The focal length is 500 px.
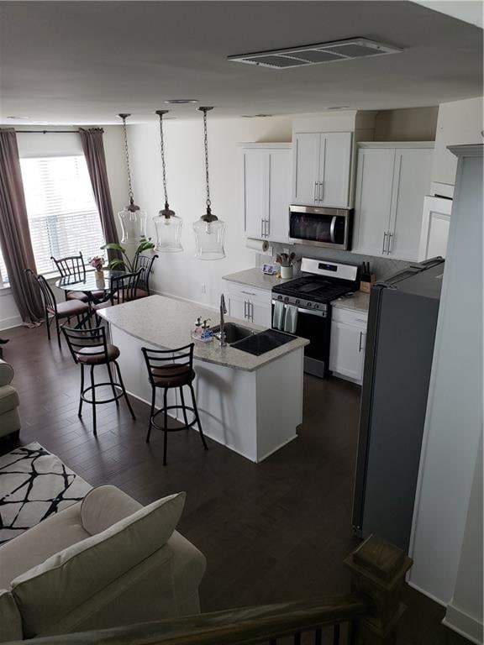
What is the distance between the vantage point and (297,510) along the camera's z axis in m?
3.70

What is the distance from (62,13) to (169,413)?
4417 mm

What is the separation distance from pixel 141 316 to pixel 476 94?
3.53m

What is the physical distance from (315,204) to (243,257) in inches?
70.1

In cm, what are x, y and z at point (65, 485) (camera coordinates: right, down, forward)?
(-143, 132, 404)

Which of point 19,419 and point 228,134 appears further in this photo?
point 228,134

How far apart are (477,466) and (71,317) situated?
6662mm

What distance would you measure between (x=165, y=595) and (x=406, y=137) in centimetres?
484

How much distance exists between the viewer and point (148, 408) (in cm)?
516

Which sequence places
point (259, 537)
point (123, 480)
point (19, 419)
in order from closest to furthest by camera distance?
point (259, 537)
point (123, 480)
point (19, 419)

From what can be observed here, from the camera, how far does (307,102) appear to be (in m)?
3.36

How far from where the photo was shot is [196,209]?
7.70m

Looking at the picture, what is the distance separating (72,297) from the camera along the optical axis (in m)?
7.46

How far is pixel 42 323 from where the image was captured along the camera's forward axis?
7.73m

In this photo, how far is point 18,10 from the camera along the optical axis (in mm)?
888

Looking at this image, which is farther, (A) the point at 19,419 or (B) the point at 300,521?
(A) the point at 19,419

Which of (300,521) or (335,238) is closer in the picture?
(300,521)

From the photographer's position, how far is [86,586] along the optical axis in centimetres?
218

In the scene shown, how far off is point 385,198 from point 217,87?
3.30 m

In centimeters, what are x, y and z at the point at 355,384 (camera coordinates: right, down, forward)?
(128, 70, 561)

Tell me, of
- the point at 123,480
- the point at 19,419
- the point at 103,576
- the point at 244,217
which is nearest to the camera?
the point at 103,576

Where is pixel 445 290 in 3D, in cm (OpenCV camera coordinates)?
(105, -17, 256)

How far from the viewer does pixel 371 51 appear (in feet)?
4.68
